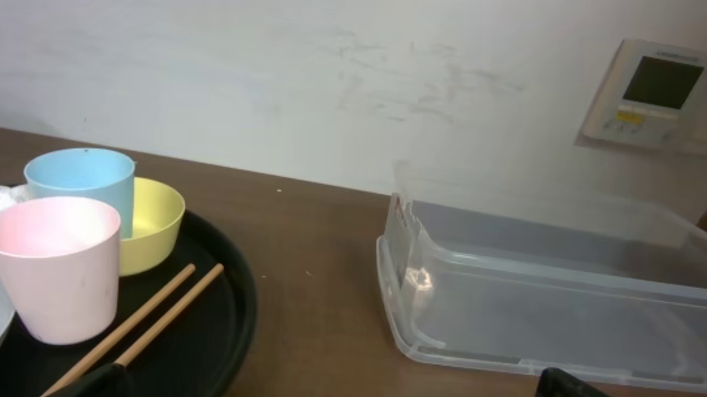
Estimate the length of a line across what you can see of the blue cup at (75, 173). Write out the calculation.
Real size ≈ 8.0 cm
Edge pixels: (38, 156), (133, 200)
Size in pixels = sqrt((133 - 38)^2 + (200 - 156)^2) = 105 px
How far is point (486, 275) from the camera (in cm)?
29.5
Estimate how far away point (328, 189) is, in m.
0.611
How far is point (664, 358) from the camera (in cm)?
35.2
